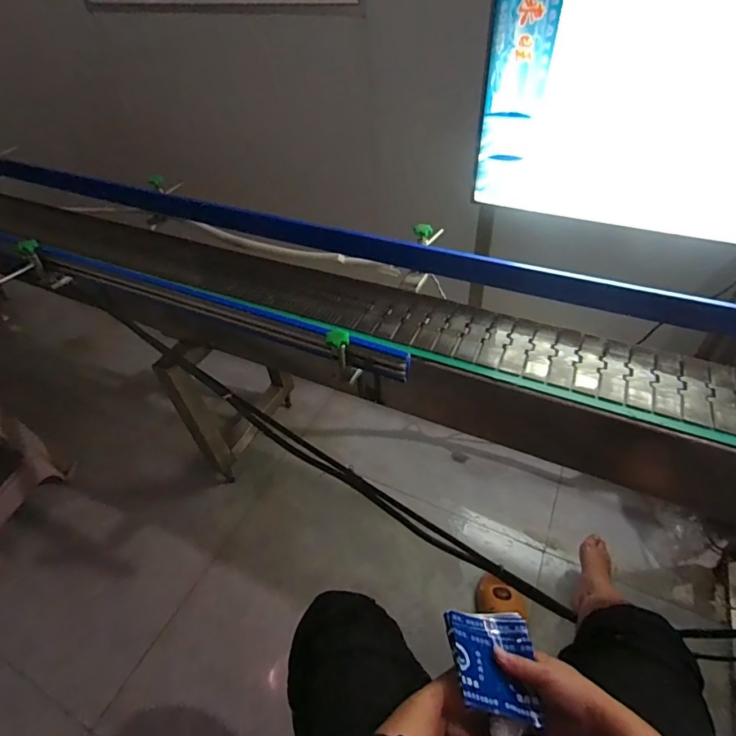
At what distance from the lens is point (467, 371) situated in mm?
740

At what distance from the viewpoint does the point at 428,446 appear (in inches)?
55.80

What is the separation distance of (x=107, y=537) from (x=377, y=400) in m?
0.894

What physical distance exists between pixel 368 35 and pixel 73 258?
107.2cm

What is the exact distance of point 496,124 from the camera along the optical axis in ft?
3.083

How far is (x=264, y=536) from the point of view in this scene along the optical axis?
1.196m

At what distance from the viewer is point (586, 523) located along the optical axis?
124.3cm

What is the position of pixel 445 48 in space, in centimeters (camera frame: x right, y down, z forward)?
(24.4, -100.0, 136.3)

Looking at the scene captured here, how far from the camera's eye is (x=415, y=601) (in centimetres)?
109.6

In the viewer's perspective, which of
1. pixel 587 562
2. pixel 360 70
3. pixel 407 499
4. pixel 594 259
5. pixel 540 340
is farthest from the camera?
pixel 360 70

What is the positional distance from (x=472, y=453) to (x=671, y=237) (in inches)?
30.70

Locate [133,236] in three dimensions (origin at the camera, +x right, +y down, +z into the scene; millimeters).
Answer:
(-628, -353, 1188)

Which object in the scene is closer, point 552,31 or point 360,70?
point 552,31

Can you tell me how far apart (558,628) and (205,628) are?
80.5 centimetres

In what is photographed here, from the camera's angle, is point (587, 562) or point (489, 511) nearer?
point (587, 562)

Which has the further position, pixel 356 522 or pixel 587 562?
pixel 356 522

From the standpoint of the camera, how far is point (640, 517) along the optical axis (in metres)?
1.203

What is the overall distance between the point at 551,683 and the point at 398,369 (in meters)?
0.421

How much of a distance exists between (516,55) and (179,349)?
3.130 ft

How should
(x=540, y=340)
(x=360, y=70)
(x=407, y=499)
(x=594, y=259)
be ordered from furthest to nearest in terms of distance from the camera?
(x=360, y=70), (x=407, y=499), (x=594, y=259), (x=540, y=340)

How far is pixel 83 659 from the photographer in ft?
3.505

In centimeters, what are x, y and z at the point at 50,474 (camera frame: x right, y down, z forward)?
(-91.1, 30.7, 129.4)

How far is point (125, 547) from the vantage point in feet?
3.992
